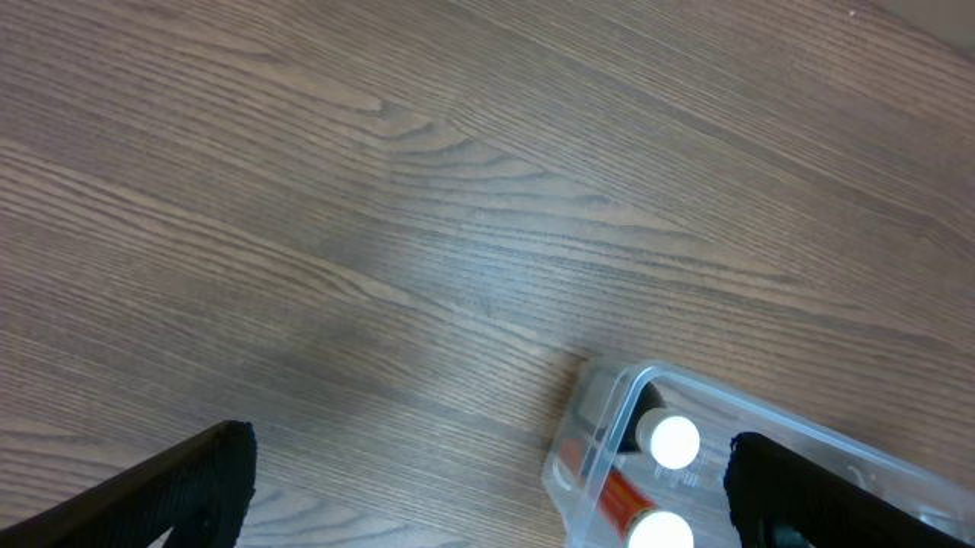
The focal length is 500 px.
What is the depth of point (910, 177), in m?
0.444
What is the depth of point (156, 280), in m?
0.328
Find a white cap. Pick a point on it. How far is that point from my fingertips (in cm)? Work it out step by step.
Where the fingertips would meet: at (484, 450), depth ≈ 9.5 cm
White cap: at (668, 436), depth ≈ 27.3 cm
Forward = object depth - fingertip depth = 27.3 - 9.5 = 17.8 cm
Right of the fingertips ≈ 10.0 cm
Down from the fingertips ≈ 5.5 cm
Straight-line distance = √(forward² + right² + down²) = √(17.8² + 10.0² + 5.5²) = 21.1 cm
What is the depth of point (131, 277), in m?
0.325
